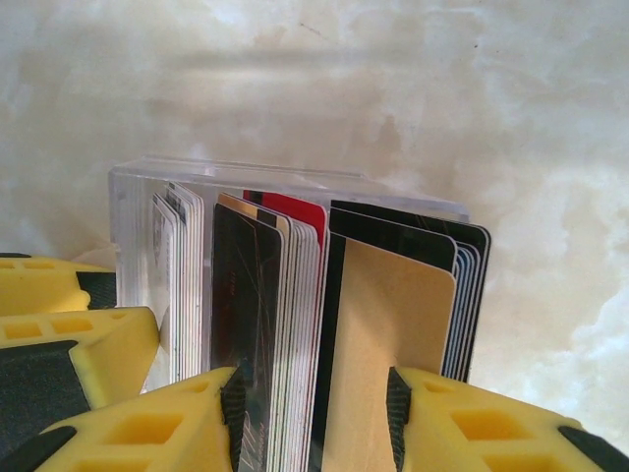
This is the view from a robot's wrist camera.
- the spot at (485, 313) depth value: 15.8 cm
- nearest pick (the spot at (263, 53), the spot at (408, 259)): the spot at (408, 259)
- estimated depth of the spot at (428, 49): 14.0 cm
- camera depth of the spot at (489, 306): 15.8 cm
